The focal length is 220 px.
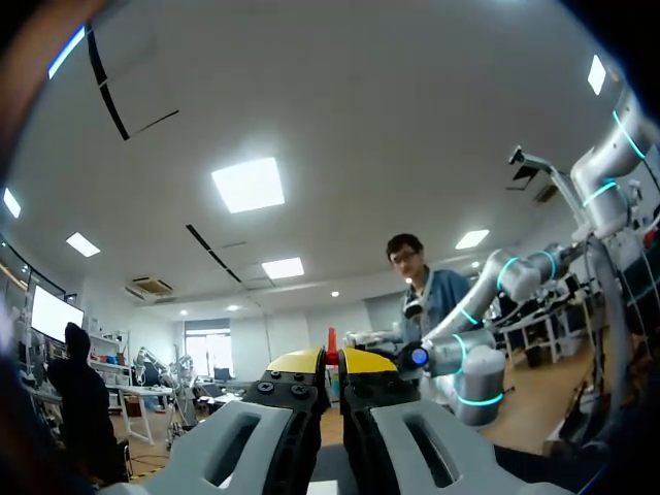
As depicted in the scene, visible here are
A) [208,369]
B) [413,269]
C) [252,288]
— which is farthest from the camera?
[208,369]

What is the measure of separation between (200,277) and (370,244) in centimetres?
286.6

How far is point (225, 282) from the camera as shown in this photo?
3.45 meters

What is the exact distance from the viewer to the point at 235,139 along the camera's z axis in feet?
4.58

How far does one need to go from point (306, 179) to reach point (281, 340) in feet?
13.82

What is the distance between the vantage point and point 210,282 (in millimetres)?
3344

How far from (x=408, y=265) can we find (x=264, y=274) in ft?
9.62

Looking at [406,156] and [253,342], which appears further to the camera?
[253,342]

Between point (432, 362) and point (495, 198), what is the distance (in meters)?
3.72

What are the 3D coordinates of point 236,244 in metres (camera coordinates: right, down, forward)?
(-1.274, -0.133, 2.628)

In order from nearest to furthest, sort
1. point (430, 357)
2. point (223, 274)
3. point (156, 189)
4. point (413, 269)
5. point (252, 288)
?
1. point (430, 357)
2. point (413, 269)
3. point (156, 189)
4. point (223, 274)
5. point (252, 288)

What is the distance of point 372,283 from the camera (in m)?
4.68

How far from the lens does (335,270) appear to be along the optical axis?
394.4 cm

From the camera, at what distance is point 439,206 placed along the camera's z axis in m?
2.83

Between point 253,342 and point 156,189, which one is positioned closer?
point 156,189

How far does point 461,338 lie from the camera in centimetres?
42.4

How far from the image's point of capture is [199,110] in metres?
1.06

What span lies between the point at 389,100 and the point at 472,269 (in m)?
5.42

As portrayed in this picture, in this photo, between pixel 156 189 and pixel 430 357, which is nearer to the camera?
pixel 430 357

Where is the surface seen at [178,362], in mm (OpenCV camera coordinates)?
(-2137, 1470, 2151)

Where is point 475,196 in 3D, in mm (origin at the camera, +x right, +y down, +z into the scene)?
(2148, -897, 2750)

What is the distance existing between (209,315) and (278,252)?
322.8 cm

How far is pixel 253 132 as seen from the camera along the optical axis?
139.0cm
